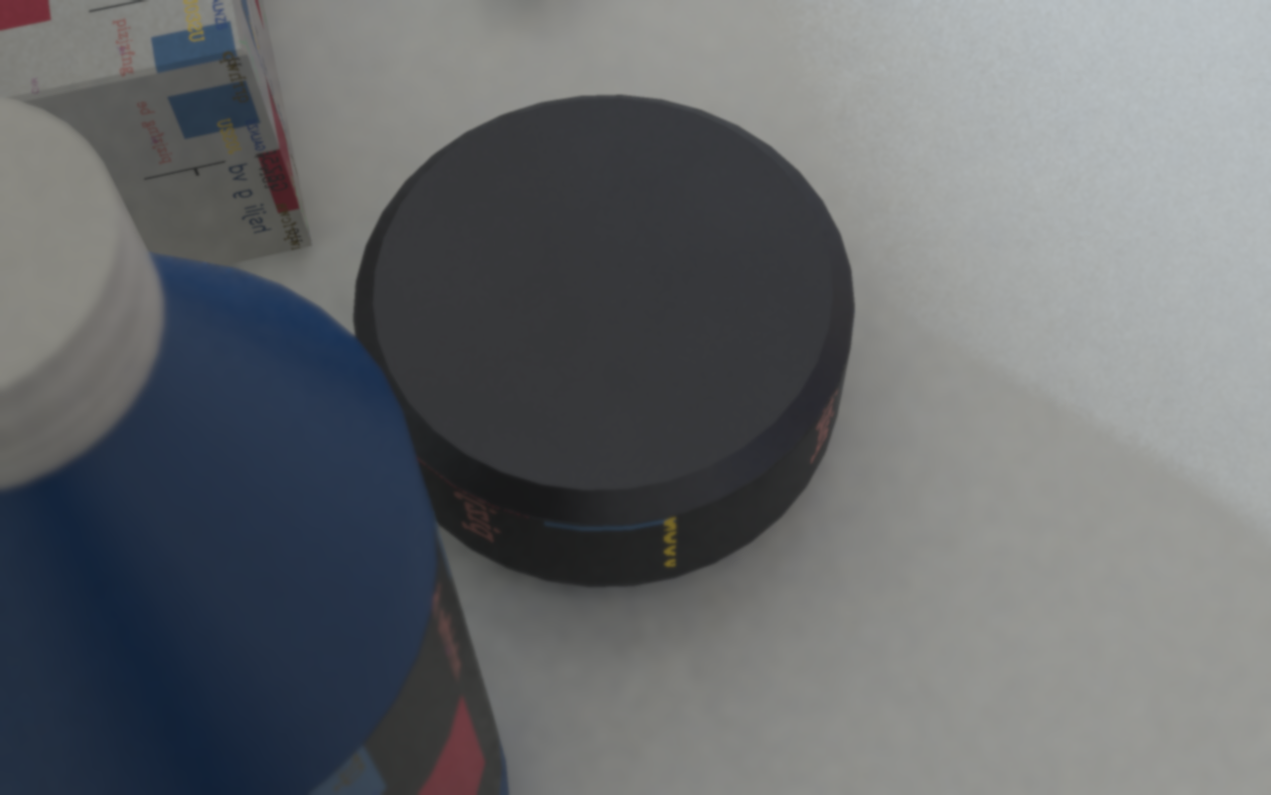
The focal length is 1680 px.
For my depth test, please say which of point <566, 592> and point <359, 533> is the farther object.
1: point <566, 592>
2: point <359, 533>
1

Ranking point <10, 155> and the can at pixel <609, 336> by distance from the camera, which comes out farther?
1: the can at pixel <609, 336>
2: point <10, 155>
1

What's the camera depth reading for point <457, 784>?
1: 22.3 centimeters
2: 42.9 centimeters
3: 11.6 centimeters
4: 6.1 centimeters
1

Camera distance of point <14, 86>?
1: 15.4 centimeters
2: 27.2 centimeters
2

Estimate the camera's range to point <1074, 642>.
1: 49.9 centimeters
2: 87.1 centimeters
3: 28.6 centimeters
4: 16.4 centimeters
3

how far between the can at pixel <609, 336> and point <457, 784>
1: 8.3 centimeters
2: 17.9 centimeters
1

